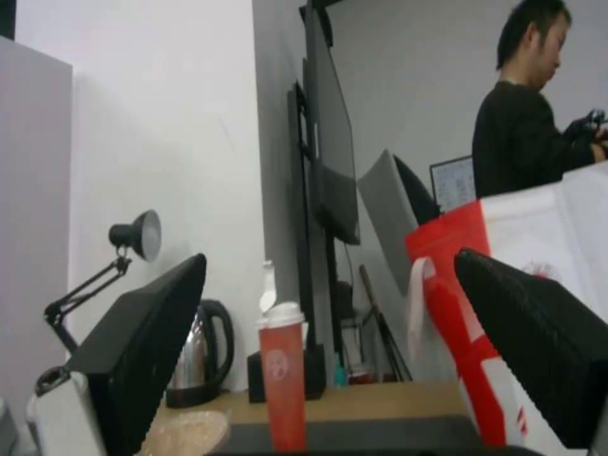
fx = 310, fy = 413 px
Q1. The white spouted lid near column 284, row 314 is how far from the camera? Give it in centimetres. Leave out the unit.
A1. 52.7

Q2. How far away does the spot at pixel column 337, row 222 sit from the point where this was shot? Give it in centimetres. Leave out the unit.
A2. 114.6

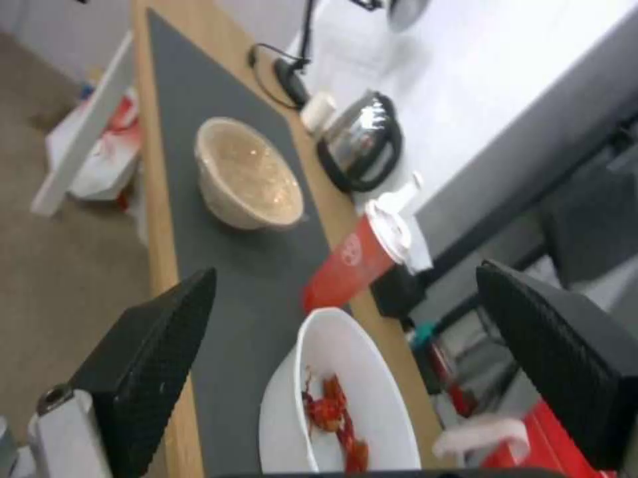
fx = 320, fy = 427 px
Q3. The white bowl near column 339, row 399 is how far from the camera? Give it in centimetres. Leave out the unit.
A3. 48.4

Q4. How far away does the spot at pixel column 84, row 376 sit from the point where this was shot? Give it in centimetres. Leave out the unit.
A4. 7.1

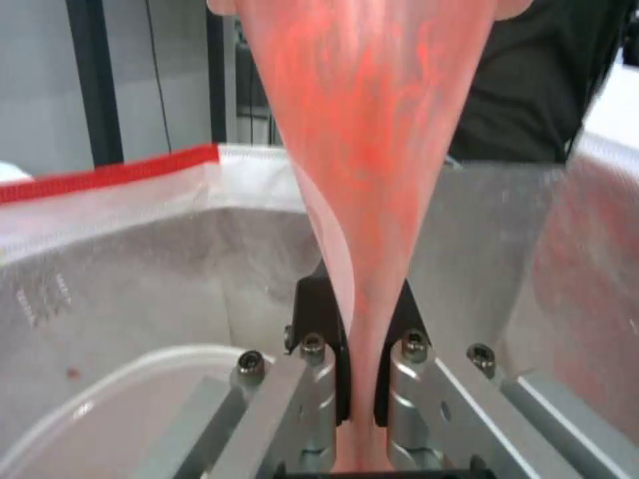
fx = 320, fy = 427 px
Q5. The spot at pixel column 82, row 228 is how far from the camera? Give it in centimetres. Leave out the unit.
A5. 17.4

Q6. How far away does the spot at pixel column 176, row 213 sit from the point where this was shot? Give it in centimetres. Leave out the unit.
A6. 19.7

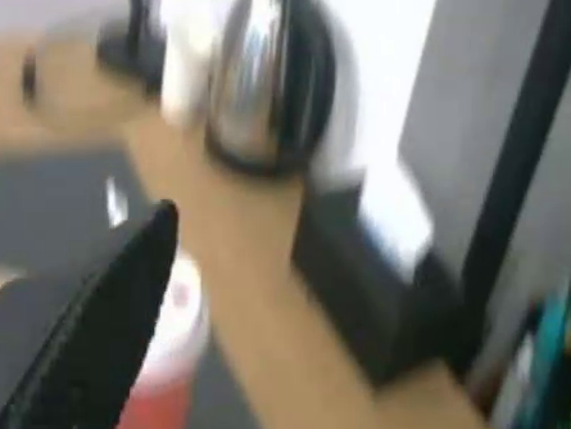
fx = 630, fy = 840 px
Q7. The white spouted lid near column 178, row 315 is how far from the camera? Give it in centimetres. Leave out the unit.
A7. 47.2

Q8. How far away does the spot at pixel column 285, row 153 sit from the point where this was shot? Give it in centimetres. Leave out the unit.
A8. 97.0

